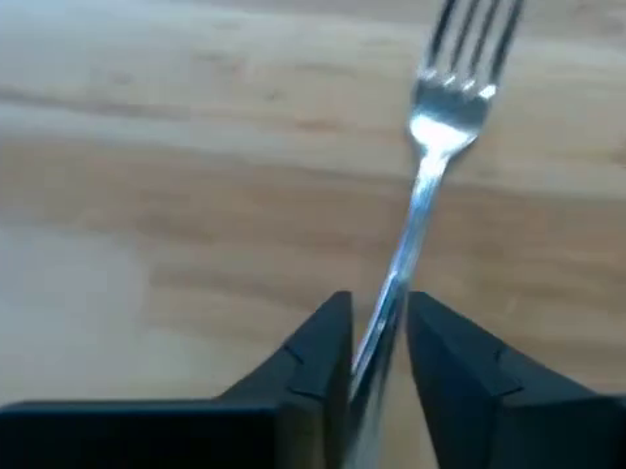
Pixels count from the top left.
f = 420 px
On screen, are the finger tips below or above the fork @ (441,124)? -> below
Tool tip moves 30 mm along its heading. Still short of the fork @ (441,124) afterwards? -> yes
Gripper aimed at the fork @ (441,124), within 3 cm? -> no
